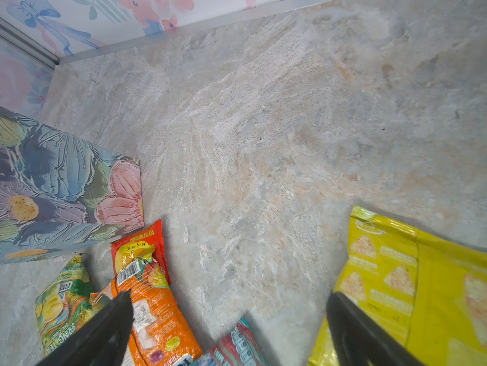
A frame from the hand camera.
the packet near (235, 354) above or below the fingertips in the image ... below
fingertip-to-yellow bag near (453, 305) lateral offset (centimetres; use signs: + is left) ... -16.7
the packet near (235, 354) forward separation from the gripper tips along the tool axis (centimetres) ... 5.9
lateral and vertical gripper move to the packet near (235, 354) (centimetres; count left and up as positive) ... -0.7, -15.9
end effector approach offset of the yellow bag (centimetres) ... 3.7
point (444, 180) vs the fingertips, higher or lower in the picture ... higher
